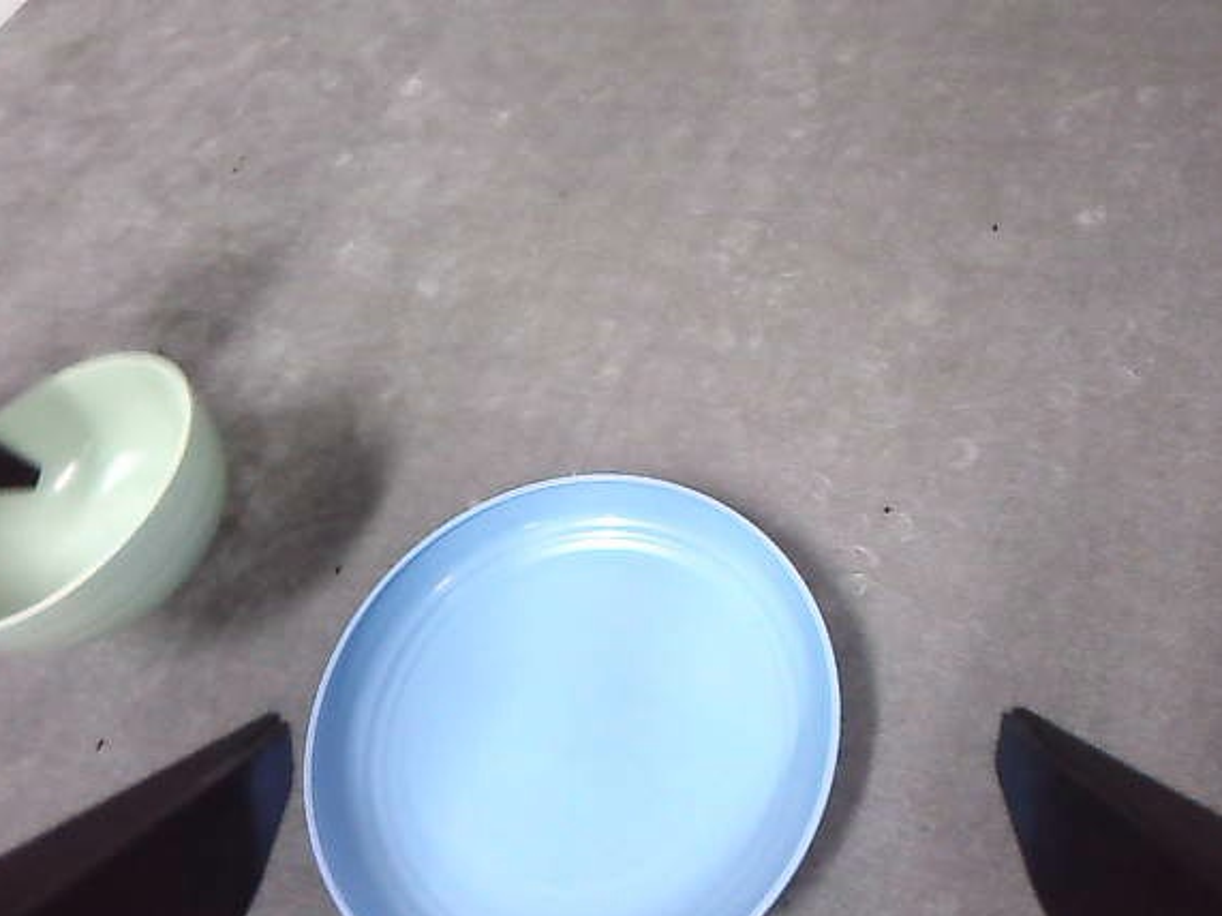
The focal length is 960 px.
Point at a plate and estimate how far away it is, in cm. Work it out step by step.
Location: (574, 741)
Endpoints: (304, 747), (839, 747)
Apparent size = 839 - 304 = 535 px
True size ~ 19.6 cm
Depth = focal length * true size / apparent size = 960 * 19.6 / 535 = 35.2 cm
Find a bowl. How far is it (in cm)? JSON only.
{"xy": [84, 504], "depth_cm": 43.0}
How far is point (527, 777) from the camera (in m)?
0.367
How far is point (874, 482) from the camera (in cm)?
40.2
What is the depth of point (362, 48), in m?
0.657
